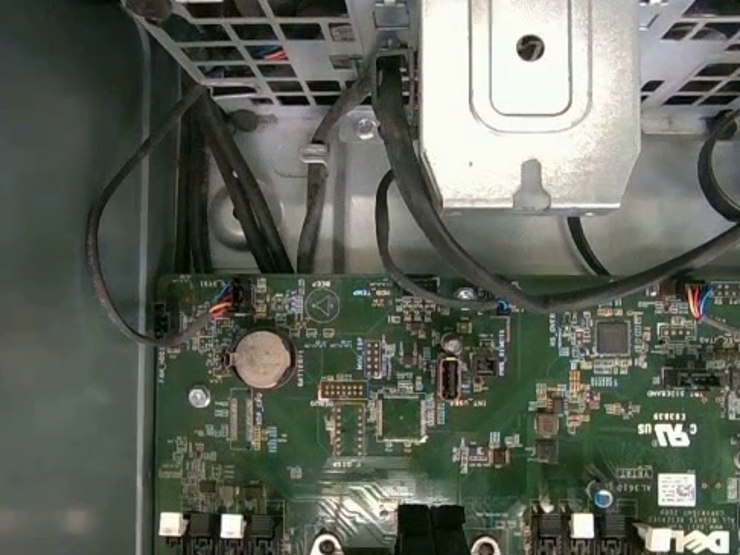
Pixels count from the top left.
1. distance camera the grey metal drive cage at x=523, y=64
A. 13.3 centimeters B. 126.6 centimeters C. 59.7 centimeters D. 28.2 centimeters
A. 13.3 centimeters
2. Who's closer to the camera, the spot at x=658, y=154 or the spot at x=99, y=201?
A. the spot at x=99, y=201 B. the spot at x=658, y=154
A. the spot at x=99, y=201
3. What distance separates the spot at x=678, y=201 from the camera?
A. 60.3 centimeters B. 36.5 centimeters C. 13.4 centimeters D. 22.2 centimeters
D. 22.2 centimeters
